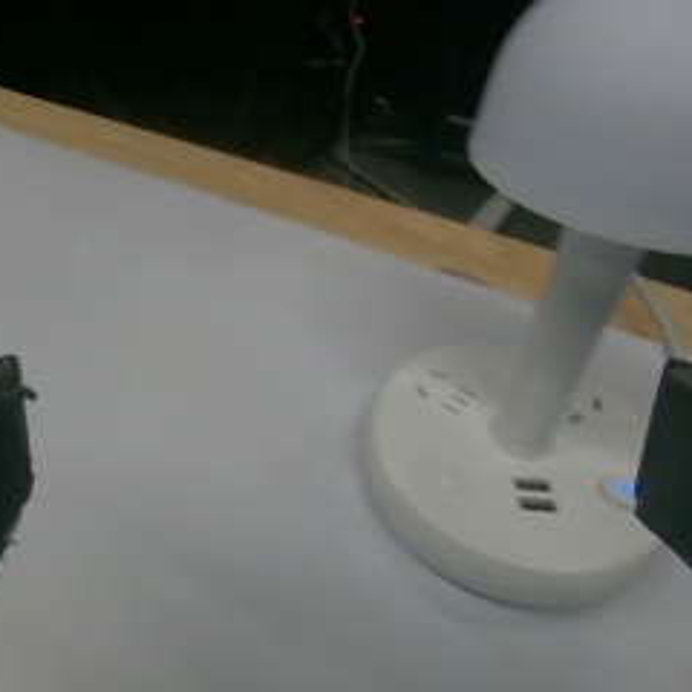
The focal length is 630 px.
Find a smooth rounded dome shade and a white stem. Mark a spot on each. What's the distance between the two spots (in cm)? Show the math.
Smooth rounded dome shade: pixel (679, 122), depth: about 13.5 cm
White stem: pixel (598, 263), depth: about 18.5 cm
Offset in the image plane: about 2.6 cm
Depth offset = 18.5 - 13.5 = 5.0 cm
Total distance = sqrt(offset in the image plane^2 + depth offset^2) = sqrt(2.6^2 + 5.0^2) = 5.6 cm
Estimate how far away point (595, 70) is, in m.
0.141
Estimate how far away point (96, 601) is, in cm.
22.4
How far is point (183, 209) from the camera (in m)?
0.430
